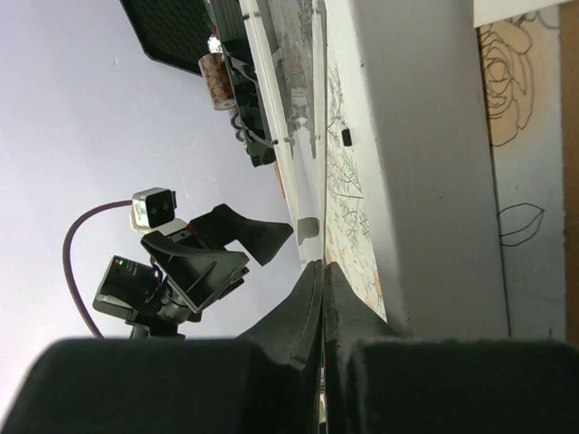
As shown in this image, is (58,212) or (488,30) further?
(58,212)

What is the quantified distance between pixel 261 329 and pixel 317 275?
0.042 m

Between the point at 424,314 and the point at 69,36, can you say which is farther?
the point at 69,36

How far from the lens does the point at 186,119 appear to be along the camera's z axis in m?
0.858

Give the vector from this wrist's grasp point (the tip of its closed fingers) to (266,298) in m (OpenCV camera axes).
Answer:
(-0.066, 0.175, 0.792)

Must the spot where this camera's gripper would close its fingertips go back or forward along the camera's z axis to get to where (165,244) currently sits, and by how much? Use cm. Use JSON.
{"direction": "forward", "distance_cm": 27.8}

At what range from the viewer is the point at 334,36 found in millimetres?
87

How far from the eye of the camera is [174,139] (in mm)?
863

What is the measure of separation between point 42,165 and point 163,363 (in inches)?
38.09

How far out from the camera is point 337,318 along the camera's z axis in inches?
3.48

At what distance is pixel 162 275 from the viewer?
0.502 metres

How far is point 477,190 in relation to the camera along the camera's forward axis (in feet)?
0.272

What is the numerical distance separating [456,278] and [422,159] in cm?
2.9

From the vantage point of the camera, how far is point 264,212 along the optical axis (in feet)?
2.954

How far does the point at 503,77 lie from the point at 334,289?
67mm

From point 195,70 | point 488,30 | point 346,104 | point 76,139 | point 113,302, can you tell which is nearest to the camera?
point 488,30

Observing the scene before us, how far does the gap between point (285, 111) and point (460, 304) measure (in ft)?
1.076

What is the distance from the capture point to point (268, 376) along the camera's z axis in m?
0.039

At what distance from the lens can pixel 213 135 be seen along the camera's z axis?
867 millimetres

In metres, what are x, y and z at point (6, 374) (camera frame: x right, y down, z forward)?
(-0.627, 0.352, 0.922)

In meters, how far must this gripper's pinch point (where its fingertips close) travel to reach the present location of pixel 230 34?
0.387

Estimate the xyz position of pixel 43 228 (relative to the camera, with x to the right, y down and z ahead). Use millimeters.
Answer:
(-519, 24, 875)

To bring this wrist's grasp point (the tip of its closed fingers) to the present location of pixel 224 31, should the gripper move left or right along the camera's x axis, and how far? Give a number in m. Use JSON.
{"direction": "left", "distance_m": 0.085}

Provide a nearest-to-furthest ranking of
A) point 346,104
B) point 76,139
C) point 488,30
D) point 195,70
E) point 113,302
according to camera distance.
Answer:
point 488,30
point 346,104
point 113,302
point 195,70
point 76,139

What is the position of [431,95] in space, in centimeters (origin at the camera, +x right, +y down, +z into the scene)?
(3.0, -2.5, 7.9)

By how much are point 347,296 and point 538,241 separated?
0.159ft
